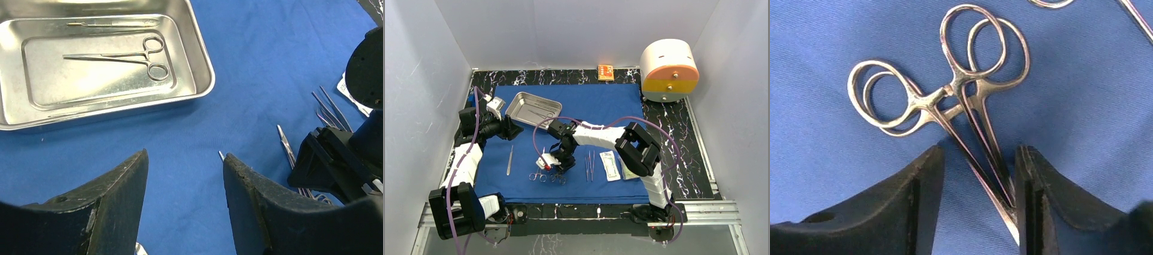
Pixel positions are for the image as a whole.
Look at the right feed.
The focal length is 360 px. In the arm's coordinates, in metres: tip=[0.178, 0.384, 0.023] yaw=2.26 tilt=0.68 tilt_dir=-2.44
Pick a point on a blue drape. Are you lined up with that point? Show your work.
Blue drape: at (817, 0)
Going straight down, the gripper lands at: (977, 150)
Offset right in the picture ~ -0.061 m
Offset up in the picture ~ 0.060 m
Picture right, in the arm's axes = (cos(yaw), sin(yaw)) = (cos(2.26), sin(2.26)) = (-0.636, 0.772)
Picture up, in the arm's axes = (-sin(yaw), cos(yaw)) = (-0.772, -0.636)
Move = offset right * picture right + offset up * picture up = -0.061 * (-0.636, 0.772) + 0.060 * (-0.772, -0.636) = (-0.008, -0.085) m
Goal = tip + move = (0.178, 0.384) + (-0.008, -0.085) = (0.170, 0.299) m
Distance to move = sqrt((-0.008)**2 + (-0.085)**2) = 0.085 m
Lined up (within 0.02 m)? 0.085 >= 0.02, so no
